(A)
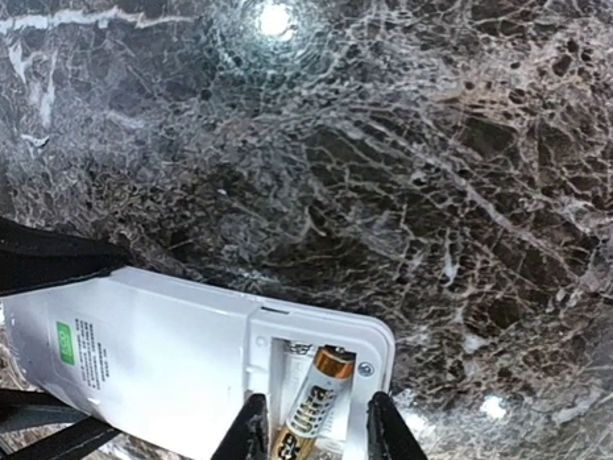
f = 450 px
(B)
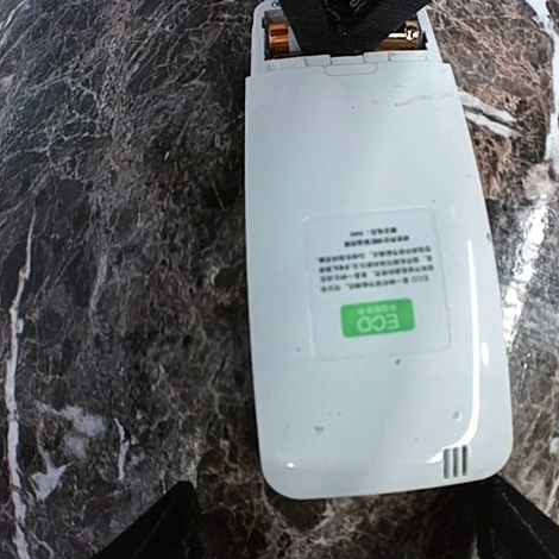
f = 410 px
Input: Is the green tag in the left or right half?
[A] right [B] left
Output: [A] right
